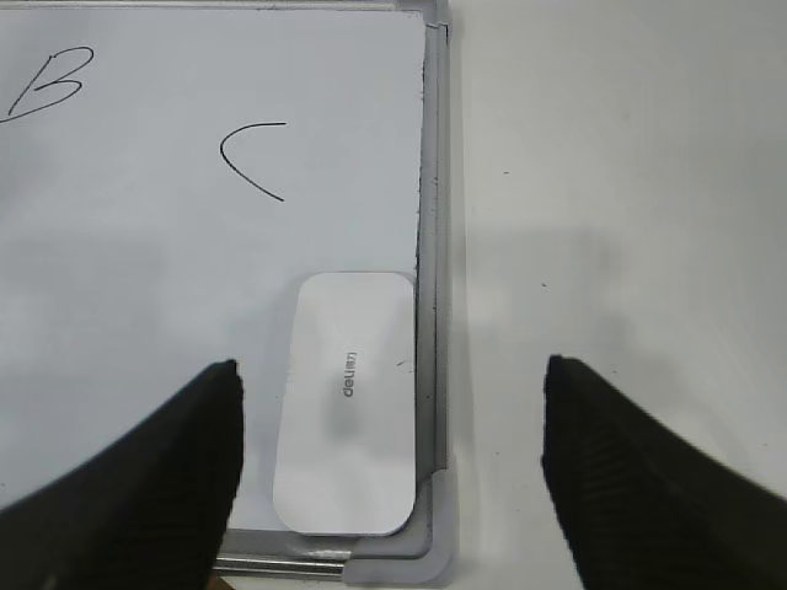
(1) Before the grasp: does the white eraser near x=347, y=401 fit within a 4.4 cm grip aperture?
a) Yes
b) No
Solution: b)
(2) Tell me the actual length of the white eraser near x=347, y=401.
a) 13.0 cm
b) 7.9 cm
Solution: a)
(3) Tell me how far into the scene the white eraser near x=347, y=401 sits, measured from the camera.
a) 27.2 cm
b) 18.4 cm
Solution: a)
